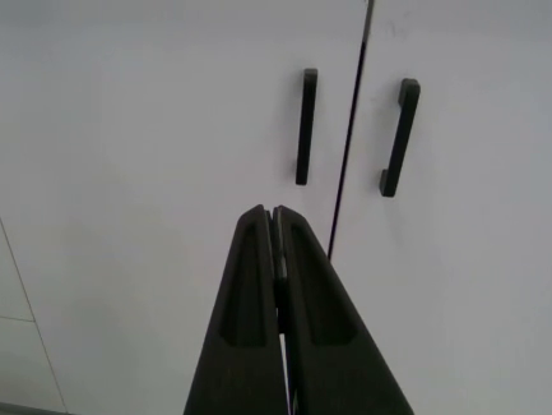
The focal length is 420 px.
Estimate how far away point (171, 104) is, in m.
0.410
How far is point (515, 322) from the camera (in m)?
0.518
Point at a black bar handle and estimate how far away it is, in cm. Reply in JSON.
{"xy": [411, 87], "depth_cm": 36.2}
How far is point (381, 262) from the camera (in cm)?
48.9
